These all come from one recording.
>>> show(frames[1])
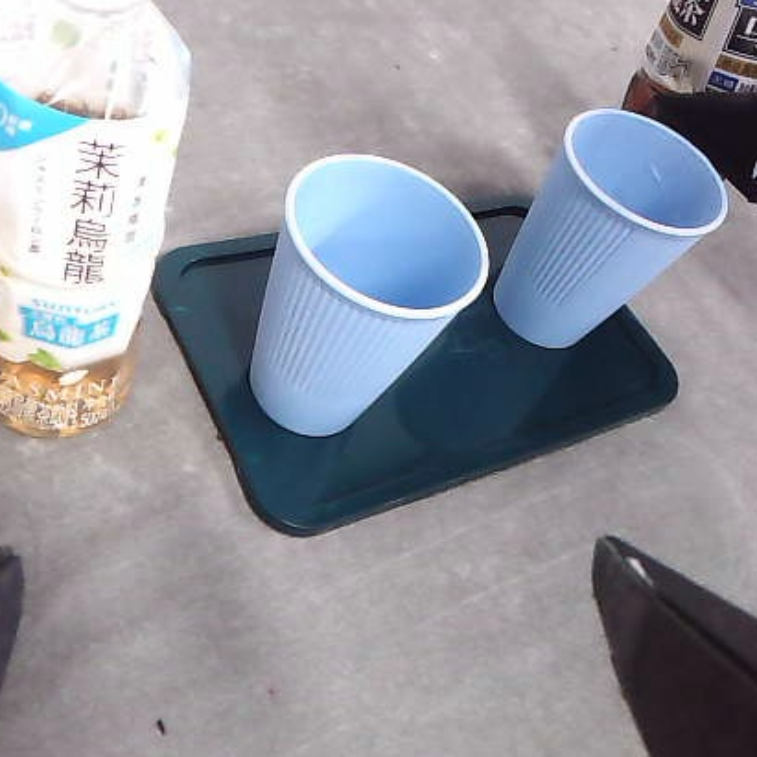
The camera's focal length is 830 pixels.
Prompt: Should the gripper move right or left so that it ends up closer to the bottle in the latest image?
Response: left

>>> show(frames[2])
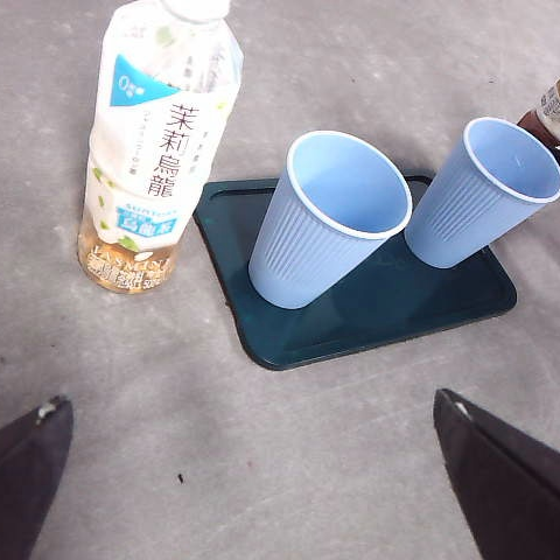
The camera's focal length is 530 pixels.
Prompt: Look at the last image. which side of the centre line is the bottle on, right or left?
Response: left

